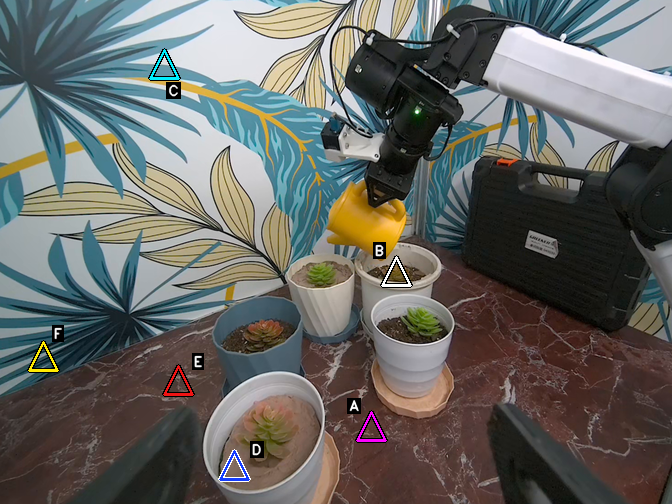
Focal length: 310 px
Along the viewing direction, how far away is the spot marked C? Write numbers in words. fifty-six centimetres
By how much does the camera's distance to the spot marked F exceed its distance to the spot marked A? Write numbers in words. twelve centimetres
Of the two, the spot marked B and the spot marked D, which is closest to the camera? the spot marked D
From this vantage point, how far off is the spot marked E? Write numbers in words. fifty-five centimetres
